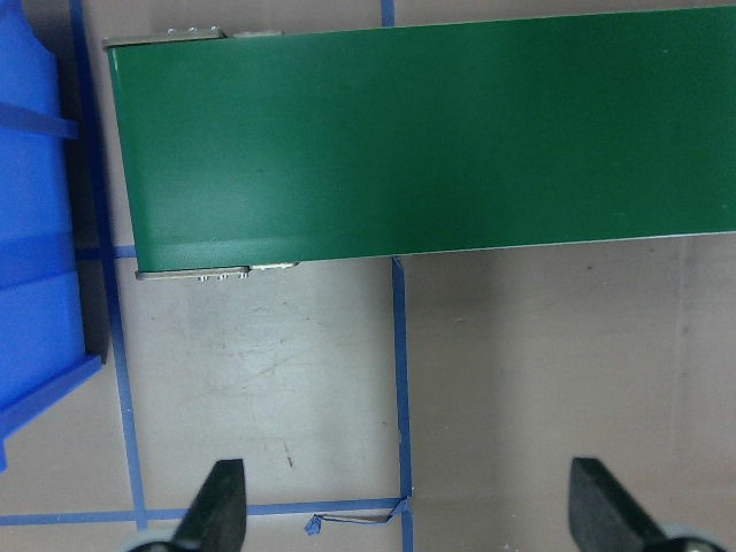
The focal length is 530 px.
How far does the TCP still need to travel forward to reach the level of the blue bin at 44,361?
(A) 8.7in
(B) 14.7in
A
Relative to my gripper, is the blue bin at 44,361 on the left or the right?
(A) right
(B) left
B
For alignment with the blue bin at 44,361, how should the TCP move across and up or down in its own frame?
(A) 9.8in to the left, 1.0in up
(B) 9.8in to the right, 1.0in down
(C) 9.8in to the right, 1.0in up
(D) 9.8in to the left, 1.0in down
D
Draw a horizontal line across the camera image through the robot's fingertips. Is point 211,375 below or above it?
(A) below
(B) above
B
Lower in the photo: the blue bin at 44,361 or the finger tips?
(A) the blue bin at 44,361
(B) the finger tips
B
